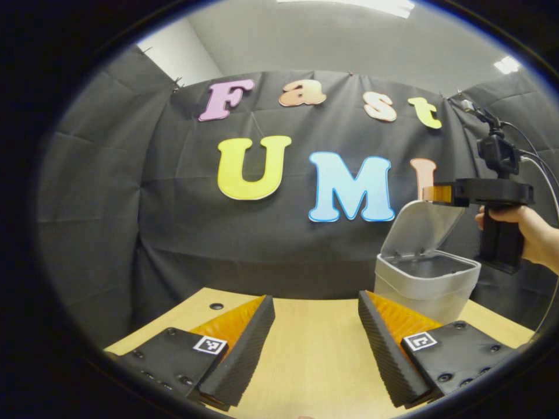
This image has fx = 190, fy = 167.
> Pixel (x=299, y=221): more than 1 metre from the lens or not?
No
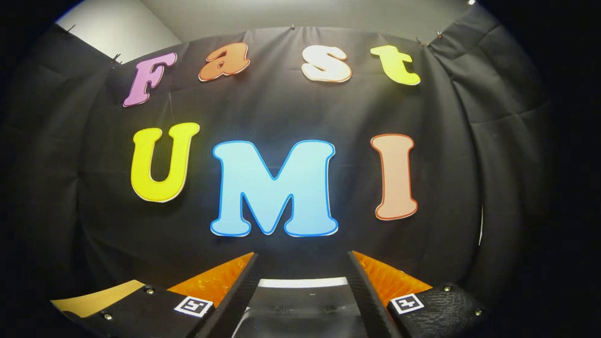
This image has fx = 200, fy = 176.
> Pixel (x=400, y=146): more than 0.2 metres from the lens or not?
Yes
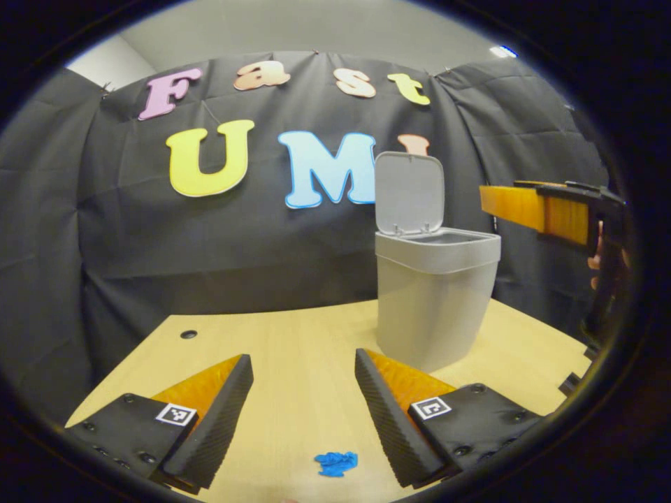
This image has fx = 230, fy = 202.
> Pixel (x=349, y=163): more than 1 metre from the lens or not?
No
